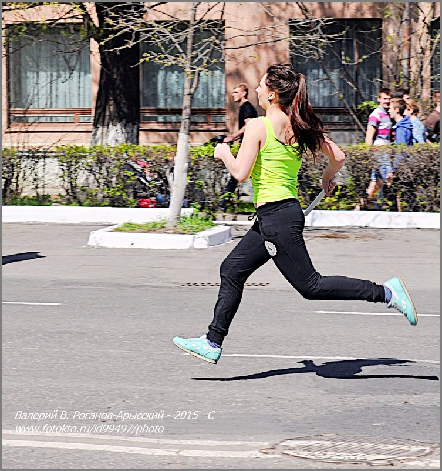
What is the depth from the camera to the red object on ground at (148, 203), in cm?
1381.2
